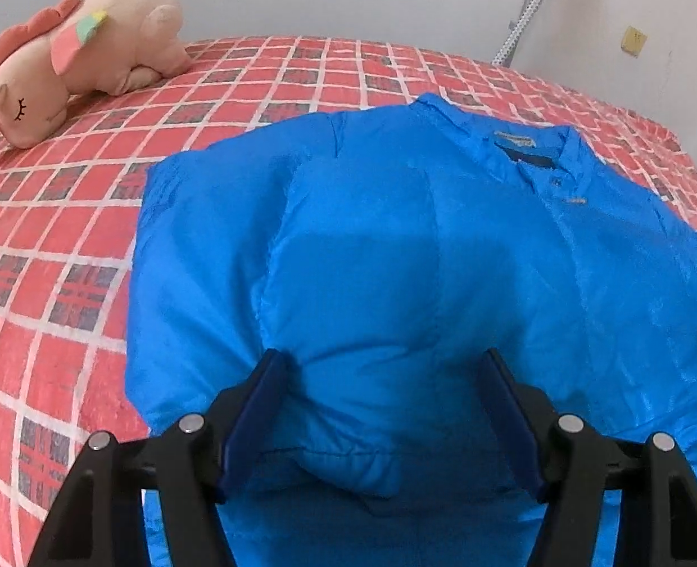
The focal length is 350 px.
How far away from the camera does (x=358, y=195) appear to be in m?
0.143

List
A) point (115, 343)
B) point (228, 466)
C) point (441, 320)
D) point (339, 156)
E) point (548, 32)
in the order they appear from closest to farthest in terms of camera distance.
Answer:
point (228, 466)
point (441, 320)
point (115, 343)
point (339, 156)
point (548, 32)

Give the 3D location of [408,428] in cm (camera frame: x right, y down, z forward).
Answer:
(1.8, 4.6, 10.2)

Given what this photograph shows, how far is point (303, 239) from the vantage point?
13.3cm

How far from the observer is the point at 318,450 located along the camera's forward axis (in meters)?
0.100

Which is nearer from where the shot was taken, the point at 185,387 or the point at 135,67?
the point at 185,387

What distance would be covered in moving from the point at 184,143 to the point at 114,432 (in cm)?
22.0

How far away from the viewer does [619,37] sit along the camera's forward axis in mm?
592

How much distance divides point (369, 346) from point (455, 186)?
0.087m

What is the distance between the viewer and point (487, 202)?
146 millimetres

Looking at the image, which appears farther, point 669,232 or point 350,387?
point 669,232

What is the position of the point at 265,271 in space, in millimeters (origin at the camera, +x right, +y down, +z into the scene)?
(-31, -4, 127)

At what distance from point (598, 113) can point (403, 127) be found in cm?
46.1

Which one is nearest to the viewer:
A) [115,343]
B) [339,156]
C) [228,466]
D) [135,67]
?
[228,466]

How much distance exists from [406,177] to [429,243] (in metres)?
0.039

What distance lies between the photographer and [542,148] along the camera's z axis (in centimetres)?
26.8

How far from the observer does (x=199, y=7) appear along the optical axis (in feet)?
2.072

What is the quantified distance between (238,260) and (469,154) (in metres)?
0.187

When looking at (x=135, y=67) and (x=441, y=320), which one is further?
(x=135, y=67)

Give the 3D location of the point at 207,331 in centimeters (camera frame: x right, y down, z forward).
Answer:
(-4.9, 1.7, 11.2)

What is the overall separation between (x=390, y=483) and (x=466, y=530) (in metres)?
0.034

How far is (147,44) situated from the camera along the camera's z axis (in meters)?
0.282

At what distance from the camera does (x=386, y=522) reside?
0.313 feet
